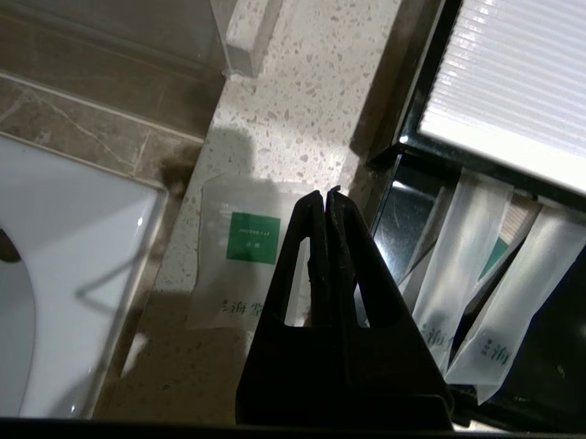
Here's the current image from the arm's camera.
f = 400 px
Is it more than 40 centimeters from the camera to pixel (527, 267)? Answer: No
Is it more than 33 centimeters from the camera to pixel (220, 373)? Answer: No
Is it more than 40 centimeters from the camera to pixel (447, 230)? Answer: No
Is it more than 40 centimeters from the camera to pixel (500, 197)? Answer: No
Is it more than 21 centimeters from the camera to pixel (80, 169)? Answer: Yes
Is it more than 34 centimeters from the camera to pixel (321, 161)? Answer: No
